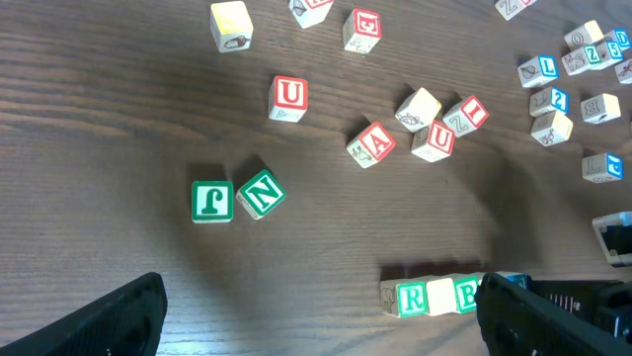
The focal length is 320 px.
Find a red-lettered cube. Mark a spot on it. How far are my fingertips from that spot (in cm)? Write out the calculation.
Where the fingertips would meet: at (315, 292), depth ≈ 9.5 cm
Red-lettered cube: at (288, 99), depth ≈ 28.5 cm
Ahead = object depth - fingertip depth = 28.5 - 9.5 = 19.0 cm
Right of the fingertips ≈ -2.5 cm
Down from the fingertips ≈ -10.4 cm
Distance = sqrt(ahead^2 + right^2 + down^2) = sqrt(19.0^2 + (-2.5)^2 + (-10.4)^2) = 21.8 cm
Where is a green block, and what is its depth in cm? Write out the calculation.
Location: (211, 193)
Edge pixels: (212, 181), (212, 222)
Size in pixels = 222 - 181 = 41 px
Actual size ≈ 3.1 cm
Depth = focal length * actual size / size in pixels = 320 * 3.1 / 41 = 24.2 cm
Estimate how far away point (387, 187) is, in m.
0.336
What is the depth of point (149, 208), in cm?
26.0
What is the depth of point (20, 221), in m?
0.230
